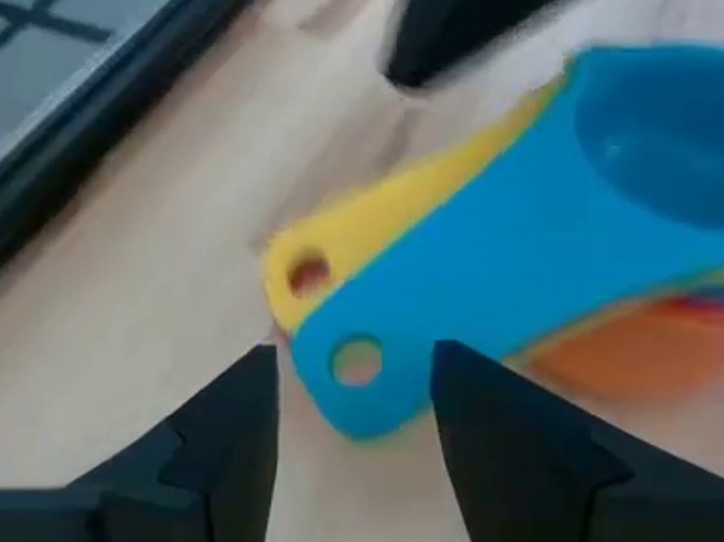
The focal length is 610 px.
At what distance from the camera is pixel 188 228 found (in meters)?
0.21

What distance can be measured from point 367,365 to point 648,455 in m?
0.07

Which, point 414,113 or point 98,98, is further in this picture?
point 414,113

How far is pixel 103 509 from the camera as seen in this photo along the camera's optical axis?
3.4 centimetres

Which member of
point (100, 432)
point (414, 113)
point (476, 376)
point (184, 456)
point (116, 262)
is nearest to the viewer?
point (184, 456)

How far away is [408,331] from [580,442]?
0.06m

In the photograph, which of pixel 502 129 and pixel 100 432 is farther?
pixel 100 432

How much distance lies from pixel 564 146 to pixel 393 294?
5.1cm

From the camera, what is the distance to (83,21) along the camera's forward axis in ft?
5.02

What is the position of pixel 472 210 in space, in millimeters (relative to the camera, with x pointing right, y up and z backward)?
(23, 13, -133)

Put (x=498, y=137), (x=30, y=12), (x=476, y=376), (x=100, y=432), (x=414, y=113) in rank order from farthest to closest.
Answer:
(x=30, y=12) > (x=414, y=113) > (x=100, y=432) > (x=498, y=137) > (x=476, y=376)

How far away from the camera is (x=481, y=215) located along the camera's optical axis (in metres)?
0.13

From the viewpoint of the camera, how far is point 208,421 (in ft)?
0.24

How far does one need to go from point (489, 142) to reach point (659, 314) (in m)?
0.05

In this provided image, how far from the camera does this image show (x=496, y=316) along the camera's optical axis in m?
0.12

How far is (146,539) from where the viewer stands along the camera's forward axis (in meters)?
0.04

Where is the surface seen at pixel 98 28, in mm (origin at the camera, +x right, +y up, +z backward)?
(-690, 635, -1505)

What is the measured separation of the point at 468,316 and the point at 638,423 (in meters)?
0.08

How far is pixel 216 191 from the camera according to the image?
0.716 ft

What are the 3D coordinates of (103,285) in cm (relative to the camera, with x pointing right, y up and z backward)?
(-8.6, -0.5, -19.4)

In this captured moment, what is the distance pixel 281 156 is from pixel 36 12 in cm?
171.1

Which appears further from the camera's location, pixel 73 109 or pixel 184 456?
pixel 73 109

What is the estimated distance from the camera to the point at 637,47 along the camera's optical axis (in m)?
0.15
